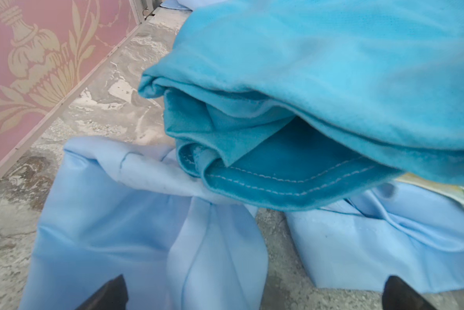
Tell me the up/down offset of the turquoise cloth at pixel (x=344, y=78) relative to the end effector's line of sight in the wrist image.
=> Up 64 mm
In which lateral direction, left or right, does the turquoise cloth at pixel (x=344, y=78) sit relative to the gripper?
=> Right
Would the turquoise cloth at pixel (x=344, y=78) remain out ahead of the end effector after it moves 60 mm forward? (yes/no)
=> No
